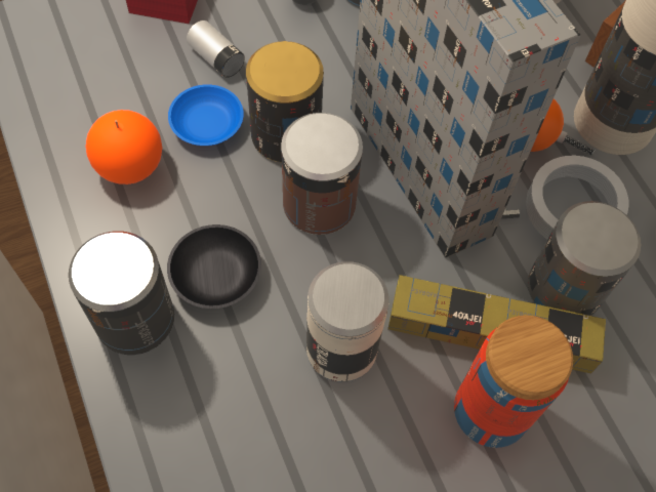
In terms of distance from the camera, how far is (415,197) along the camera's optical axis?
841mm

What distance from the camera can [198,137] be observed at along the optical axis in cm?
88.7

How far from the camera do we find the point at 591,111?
0.873 m

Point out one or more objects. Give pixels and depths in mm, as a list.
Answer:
- can [281,92]: 786 mm
- bowl [213,267]: 818 mm

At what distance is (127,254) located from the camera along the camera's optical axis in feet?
2.306

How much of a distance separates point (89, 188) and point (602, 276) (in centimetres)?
50.4

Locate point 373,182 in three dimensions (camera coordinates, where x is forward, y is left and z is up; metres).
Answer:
(0.873, -0.047, 0.065)

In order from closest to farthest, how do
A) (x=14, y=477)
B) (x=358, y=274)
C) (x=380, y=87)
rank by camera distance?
1. (x=358, y=274)
2. (x=380, y=87)
3. (x=14, y=477)

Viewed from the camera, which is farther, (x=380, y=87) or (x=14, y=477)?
(x=14, y=477)

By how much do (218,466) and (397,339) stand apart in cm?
20.0

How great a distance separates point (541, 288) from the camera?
78.4cm

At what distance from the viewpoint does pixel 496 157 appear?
2.263ft

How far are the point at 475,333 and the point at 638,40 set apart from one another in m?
0.306

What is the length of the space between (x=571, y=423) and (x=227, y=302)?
0.334 m

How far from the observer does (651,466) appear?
74.5 centimetres

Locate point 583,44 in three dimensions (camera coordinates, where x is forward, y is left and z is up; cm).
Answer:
(96.9, -29.5, 23.2)

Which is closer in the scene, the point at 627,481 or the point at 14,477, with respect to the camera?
the point at 627,481

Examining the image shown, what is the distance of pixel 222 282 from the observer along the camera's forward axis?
0.811 m
